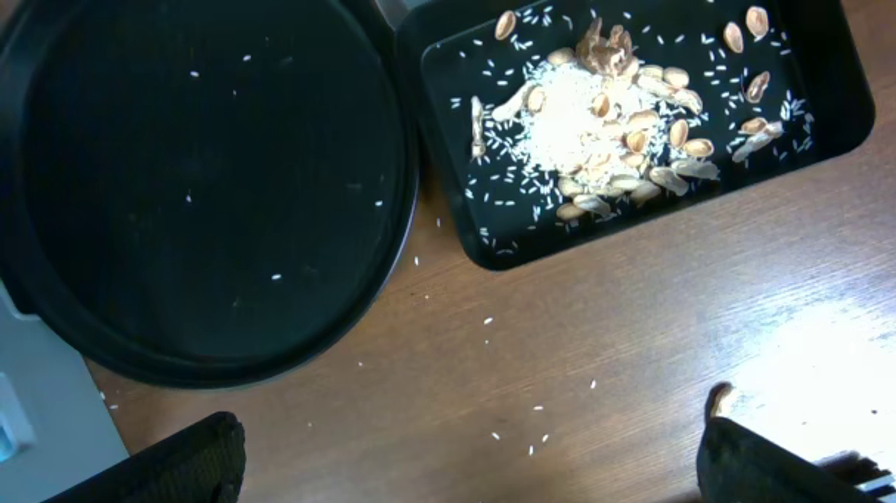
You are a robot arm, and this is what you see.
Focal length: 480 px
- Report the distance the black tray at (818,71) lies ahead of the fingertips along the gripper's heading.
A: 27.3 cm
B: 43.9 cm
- A
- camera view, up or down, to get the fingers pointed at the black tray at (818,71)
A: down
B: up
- B
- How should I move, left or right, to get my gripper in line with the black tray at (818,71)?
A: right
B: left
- A
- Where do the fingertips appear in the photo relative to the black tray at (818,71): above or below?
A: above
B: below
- B
